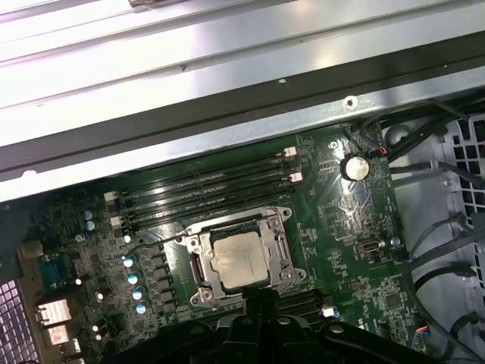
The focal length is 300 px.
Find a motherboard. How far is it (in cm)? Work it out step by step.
Location: (152, 249)
Opposite edges: (40, 300), (401, 233)
Apparent size = √((401 - 40)² + (300 - 233)²) = 367 px
True size ≈ 30.6 cm
Depth = focal length · true size / apparent size = 300 · 30.6 / 367 = 25.0 cm
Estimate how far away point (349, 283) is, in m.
0.265
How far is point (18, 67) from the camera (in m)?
0.271
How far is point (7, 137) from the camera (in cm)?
27.3
